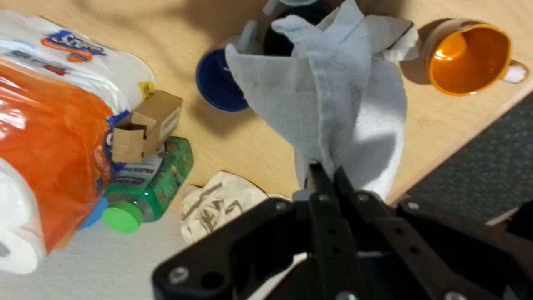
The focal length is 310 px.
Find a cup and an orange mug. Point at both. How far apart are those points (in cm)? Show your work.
Cup: pixel (219, 88), depth: about 47.1 cm
Orange mug: pixel (467, 45), depth: about 41.9 cm
Gap across the image: about 35.2 cm
Depth gap = 47.1 - 41.9 = 5.2 cm
Total distance = sqrt(gap across the image^2 + depth gap^2) = sqrt(35.2^2 + 5.2^2) = 35.6 cm
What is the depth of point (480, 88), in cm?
37.2
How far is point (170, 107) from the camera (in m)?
0.532
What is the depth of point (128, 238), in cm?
66.1
